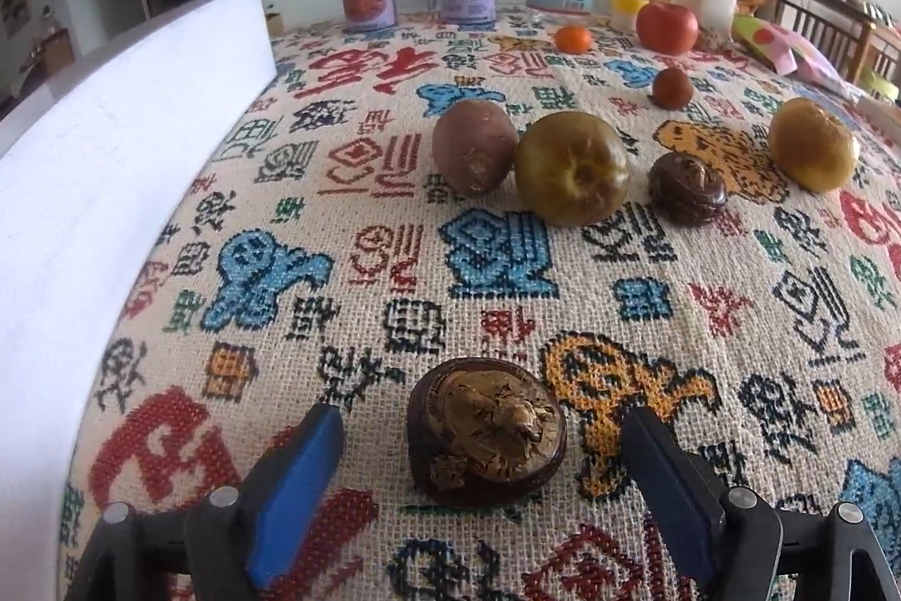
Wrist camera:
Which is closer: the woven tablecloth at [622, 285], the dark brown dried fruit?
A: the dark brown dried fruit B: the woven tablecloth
A
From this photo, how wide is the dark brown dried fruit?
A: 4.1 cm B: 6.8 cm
A
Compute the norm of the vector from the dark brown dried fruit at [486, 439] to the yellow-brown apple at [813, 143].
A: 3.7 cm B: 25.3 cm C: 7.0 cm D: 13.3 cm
B
